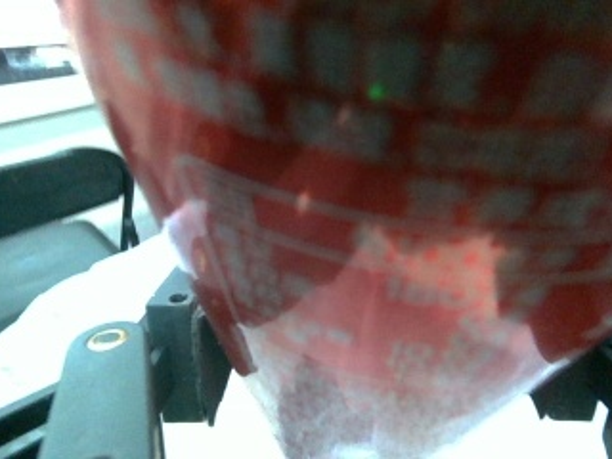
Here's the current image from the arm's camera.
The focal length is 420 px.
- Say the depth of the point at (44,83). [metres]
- 1.366 m
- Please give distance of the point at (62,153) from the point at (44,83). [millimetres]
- 768 mm
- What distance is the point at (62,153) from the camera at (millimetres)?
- 790 mm
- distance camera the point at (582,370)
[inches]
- 2.9 in
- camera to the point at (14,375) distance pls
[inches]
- 6.5 in
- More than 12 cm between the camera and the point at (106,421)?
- No
